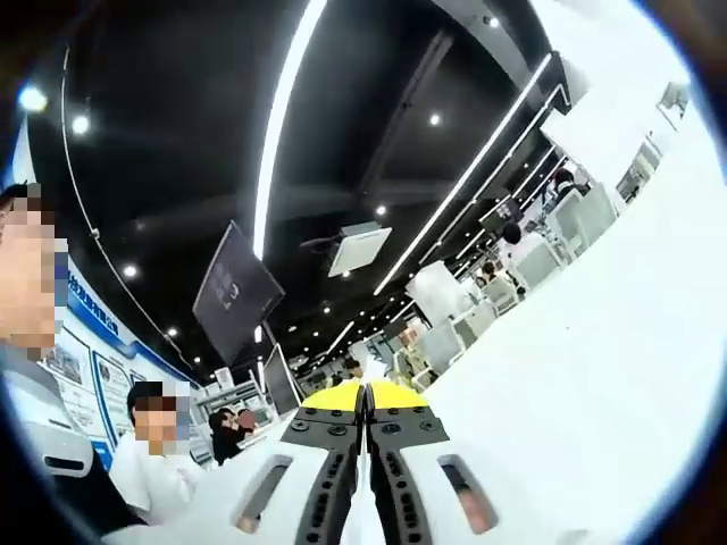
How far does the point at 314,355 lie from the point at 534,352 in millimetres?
5091

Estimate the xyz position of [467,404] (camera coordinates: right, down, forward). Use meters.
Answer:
(0.206, 0.257, 0.394)

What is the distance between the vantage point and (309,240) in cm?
341.9

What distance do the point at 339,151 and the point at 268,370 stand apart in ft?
7.75

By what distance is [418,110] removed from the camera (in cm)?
236.7

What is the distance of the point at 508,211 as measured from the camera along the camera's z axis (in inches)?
101.06

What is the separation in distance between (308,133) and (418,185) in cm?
216.4

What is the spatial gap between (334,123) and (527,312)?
2355 millimetres

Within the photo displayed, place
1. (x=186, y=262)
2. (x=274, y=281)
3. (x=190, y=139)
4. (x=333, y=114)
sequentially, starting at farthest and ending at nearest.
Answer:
(x=186, y=262), (x=333, y=114), (x=190, y=139), (x=274, y=281)

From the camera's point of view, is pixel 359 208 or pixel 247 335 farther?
pixel 359 208

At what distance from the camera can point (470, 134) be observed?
3138 mm

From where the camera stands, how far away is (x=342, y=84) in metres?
1.73

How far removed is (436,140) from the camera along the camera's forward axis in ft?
9.66

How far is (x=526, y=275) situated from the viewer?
1809 millimetres

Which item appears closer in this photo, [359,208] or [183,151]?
[183,151]

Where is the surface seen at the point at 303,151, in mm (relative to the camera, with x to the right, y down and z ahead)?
(-623, -1291, 2199)

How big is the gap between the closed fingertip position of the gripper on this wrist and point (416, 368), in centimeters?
264.7

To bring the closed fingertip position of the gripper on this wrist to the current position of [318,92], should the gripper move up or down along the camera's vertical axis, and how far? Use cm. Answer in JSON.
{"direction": "up", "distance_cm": 174.7}

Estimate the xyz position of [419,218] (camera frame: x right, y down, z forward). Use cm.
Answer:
(108.9, -111.2, 449.4)

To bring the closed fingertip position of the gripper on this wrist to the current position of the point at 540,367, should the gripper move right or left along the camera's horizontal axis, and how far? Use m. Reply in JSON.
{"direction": "right", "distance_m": 0.282}

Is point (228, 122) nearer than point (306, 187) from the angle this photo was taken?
Yes

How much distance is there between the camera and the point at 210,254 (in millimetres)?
2574

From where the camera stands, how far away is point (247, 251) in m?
0.79

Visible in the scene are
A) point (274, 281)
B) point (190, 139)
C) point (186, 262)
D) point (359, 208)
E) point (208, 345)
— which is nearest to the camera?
point (274, 281)

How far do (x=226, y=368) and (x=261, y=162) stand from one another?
13.924 ft

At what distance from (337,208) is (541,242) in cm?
250.9

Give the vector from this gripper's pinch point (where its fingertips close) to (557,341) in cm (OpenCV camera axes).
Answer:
(34.5, 6.6, 19.4)
